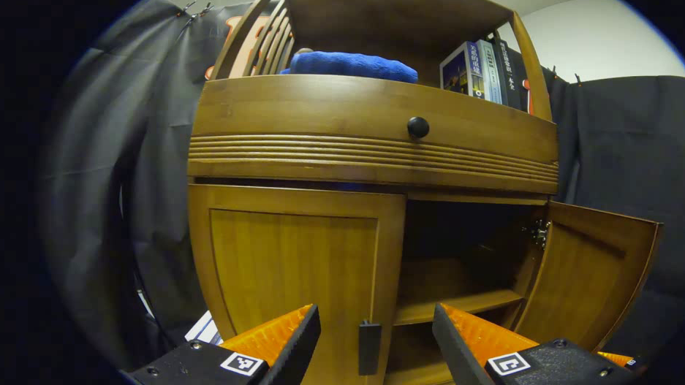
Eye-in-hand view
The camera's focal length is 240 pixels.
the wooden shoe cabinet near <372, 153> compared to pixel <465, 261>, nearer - The wooden shoe cabinet near <372, 153>.
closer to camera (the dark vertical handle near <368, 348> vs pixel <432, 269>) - The dark vertical handle near <368, 348>.
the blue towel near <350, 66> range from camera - 11 inches.
